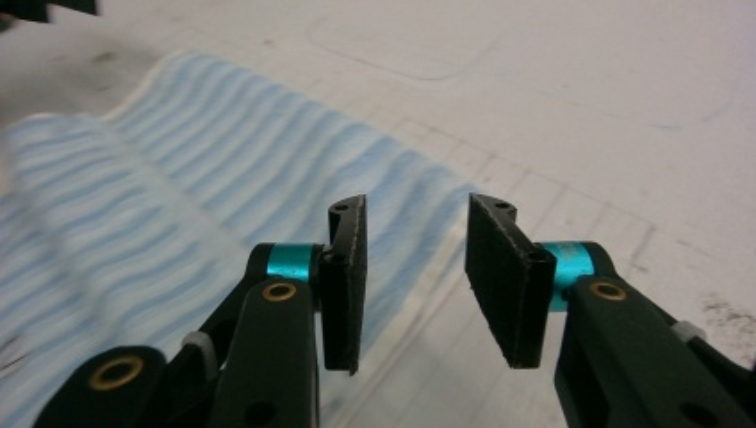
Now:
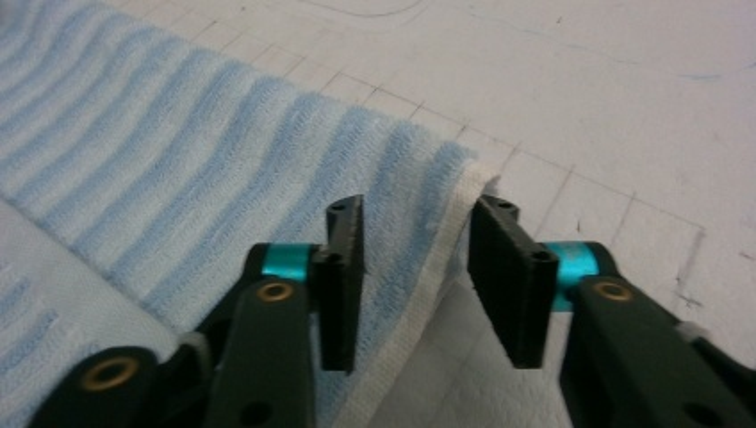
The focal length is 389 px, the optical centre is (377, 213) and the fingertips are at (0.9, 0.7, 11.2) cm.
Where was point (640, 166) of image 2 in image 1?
[615, 185]
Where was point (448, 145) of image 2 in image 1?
[477, 167]
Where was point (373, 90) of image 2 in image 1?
[429, 130]
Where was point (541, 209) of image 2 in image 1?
[539, 212]
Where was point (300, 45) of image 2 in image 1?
[378, 99]
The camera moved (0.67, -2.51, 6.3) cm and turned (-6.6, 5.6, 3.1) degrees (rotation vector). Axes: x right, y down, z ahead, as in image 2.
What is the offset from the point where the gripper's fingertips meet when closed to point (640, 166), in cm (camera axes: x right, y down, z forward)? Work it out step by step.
Match in image 1: (615, 185)
Lens distortion: small
Without the rotation = (615, 185) rotated by (6.6, -5.6, -3.1) degrees = (566, 131)
Shift in x = 566 − 640 = -74 px
Pixels from centre = 566 − 377 = 189 px
Depth = (focal length × move right − pixels from centre × move ahead) ÷ shift = (389 × 0.67 − 189 × 6.3) ÷ (-74) = (260.63 − 1190.7) ÷ (-74) = -930.07 ÷ (-74) = 12.6 cm
Right of the camera = (x − centre x) × depth ÷ focal length = (640 − 377) × 12.6 ÷ 389 = 8.5 cm
Down from the camera = (y − centre y) × depth ÷ focal length = (166 − 213) × 12.6 ÷ 389 = -1.5 cm
Offset = (right, down, depth) − fingertips = (8.5, -1.5, 12.6) − (0.9, 0.7, 11.2) = (7.6, -2.2, 1.4) cm
Between the fingers? no
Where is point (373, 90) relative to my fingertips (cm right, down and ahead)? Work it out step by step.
Match in image 1: (429, 130)
Lens distortion: small
Without the rotation = (429, 130) rotated by (6.6, -5.6, -3.1) degrees = (386, 81)
Shift in x = 386 − 373 = 13 px
Pixels from centre = 386 − 377 = 9 px
Depth = (focal length × move right − pixels from centre × move ahead) ÷ shift = (389 × 0.67 − 9 × 6.3) ÷ 13 = (260.63 − 56.7) ÷ 13 = 203.93 ÷ 13 = 15.7 cm
Right of the camera = (x − centre x) × depth ÷ focal length = (373 − 377) × 15.7 ÷ 389 = -0.2 cm
Down from the camera = (y − centre y) × depth ÷ focal length = (90 − 213) × 15.7 ÷ 389 = -5.0 cm
Offset = (right, down, depth) − fingertips = (-0.2, -5.0, 15.7) − (0.9, 0.7, 11.2) = (-1.1, -5.7, 4.5) cm
Between the fingers? no
